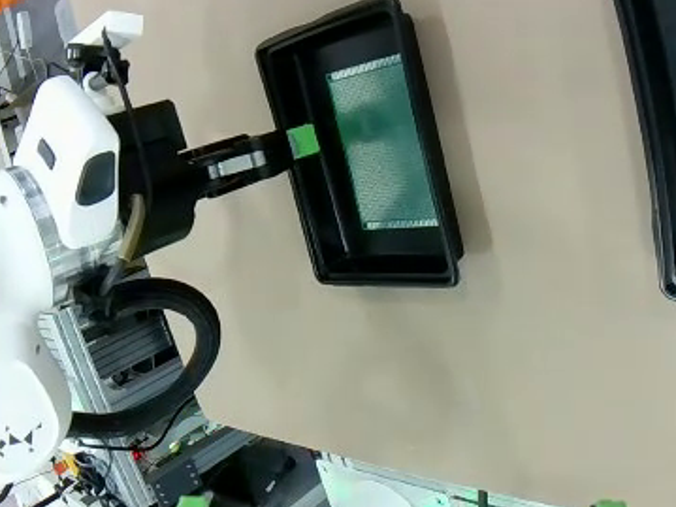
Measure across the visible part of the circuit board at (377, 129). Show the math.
True span ≈ 12.0 cm
Edge pixels: (363, 65), (400, 229)
Span in pixels = √((400 - 363)² + (229 - 65)²) = 168 px
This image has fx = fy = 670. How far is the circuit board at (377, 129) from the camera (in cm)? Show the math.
Distance = focal length · true span / span in pixels = 670 · 12.0 / 168 = 47.9 cm
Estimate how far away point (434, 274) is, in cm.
45.3
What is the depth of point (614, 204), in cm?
36.9
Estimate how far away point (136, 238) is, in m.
0.355
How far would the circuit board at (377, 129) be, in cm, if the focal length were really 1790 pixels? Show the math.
Distance = focal length · true span / span in pixels = 1790 · 12.0 / 168 = 127.9 cm
